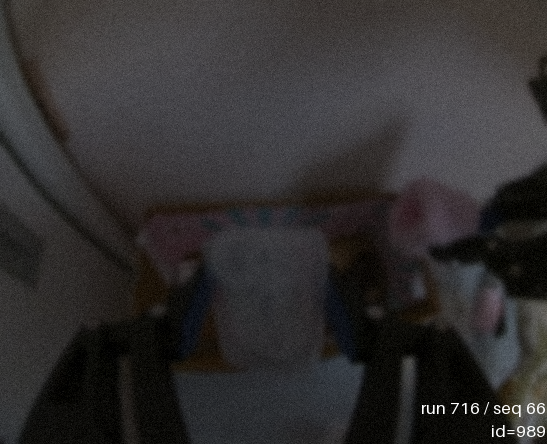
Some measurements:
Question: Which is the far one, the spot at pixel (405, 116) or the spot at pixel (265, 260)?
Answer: Comparing how far the spot at pixel (405, 116) and the spot at pixel (265, 260) are from the camera, the farther is the spot at pixel (405, 116).

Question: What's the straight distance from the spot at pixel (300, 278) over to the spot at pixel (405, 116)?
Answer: The Euclidean distance from the spot at pixel (300, 278) to the spot at pixel (405, 116) measures 7.4 inches.

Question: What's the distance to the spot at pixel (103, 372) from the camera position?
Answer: The depth at the spot at pixel (103, 372) is 1.8 inches.

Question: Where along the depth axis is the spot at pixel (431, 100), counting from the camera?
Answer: By my estimate, the spot at pixel (431, 100) is 6.6 inches from the camera.

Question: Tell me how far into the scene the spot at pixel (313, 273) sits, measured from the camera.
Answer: The spot at pixel (313, 273) has a depth from the camera of 4.0 inches.

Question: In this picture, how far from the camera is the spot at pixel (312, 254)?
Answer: The estimated depth of the spot at pixel (312, 254) from the camera is 4.0 inches.

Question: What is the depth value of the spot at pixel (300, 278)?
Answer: The spot at pixel (300, 278) lies at roughly 4.0 inches from the camera.

